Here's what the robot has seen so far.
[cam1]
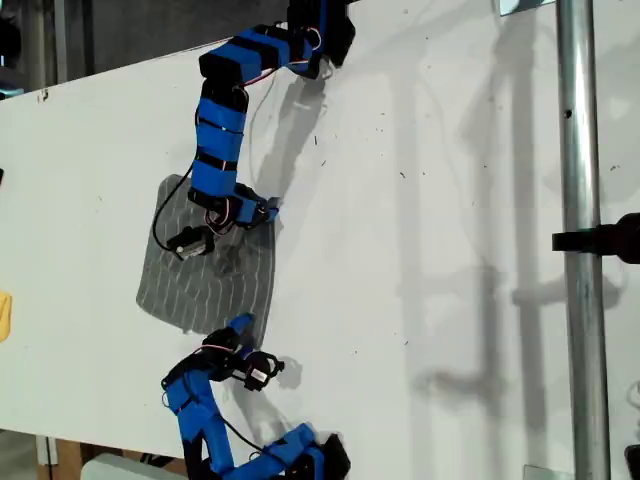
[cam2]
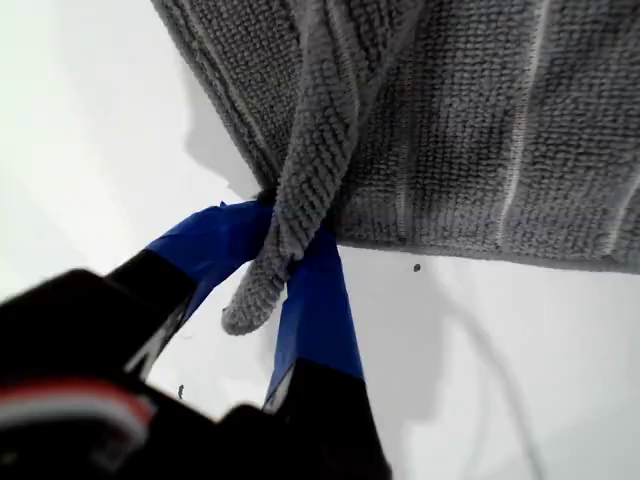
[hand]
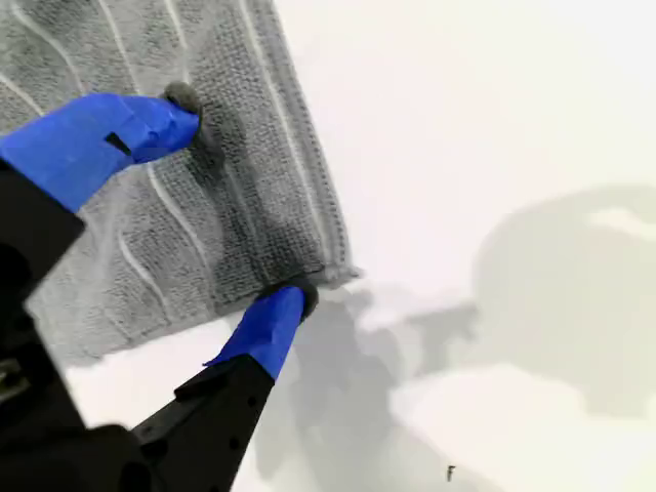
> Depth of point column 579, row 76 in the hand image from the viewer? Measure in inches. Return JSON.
{"estimate_in": 4.6}
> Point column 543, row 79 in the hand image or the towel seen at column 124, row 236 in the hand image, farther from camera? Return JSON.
{"estimate": "towel seen at column 124, row 236 in the hand image"}
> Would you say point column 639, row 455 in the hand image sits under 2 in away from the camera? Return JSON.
{"estimate": false}
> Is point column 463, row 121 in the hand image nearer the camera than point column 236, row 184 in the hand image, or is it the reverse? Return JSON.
{"estimate": "point column 463, row 121 in the hand image"}
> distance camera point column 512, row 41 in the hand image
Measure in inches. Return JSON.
{"estimate_in": 4.8}
